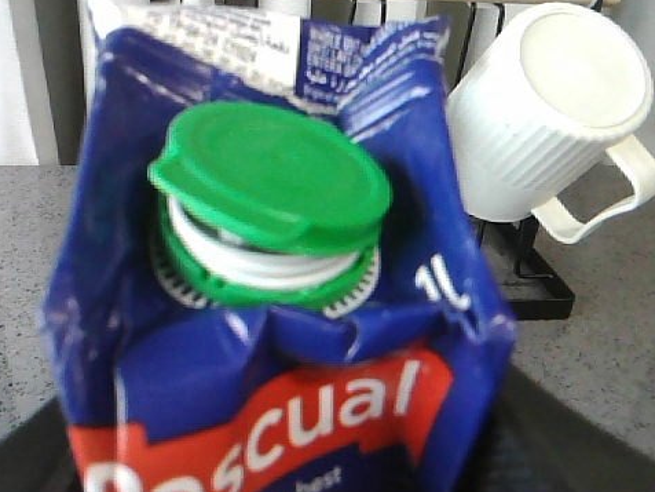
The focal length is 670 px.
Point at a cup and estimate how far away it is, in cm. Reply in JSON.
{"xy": [556, 97], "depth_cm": 30.1}
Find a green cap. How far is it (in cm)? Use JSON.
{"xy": [269, 175], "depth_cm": 7.8}
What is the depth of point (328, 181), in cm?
8.1
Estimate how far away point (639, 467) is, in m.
0.072
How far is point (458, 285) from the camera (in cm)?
7.7
